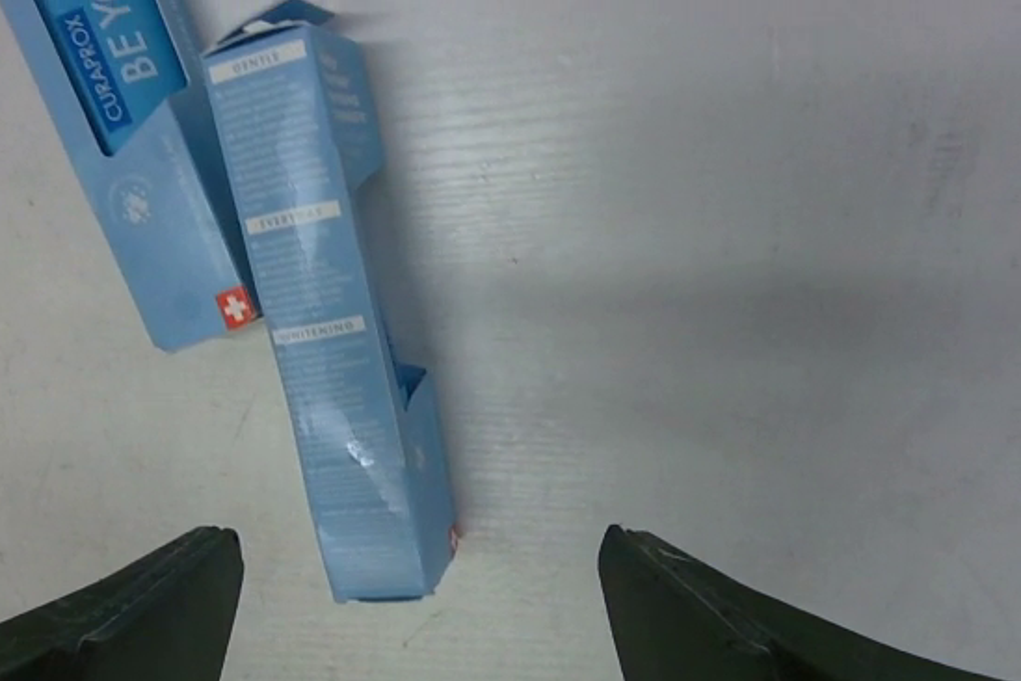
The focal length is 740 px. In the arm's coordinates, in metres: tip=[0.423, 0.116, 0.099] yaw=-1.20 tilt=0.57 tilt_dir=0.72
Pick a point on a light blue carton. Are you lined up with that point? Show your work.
Light blue carton: pixel (114, 60)
Spot straight below the gripper: (474, 405)
Offset right in the image ≈ -0.099 m
Offset up in the image ≈ 0.099 m
Image right, in the arm's axes = (cos(yaw), sin(yaw)) = (cos(-1.20), sin(-1.20)) = (0.362, -0.932)
Image up, in the arm's axes = (-sin(yaw), cos(yaw)) = (0.932, 0.362)
Move = offset right × image right + offset up × image up = -0.099 × (0.362, -0.932) + 0.099 × (0.932, 0.362) = (0.056, 0.128) m
Goal = tip + move = (0.423, 0.116) + (0.056, 0.128) = (0.479, 0.244) m
Distance to move = √(0.056² + 0.128²) = 0.140 m
Lined up (within 0.02 m)? 0.140 ≥ 0.02, so no
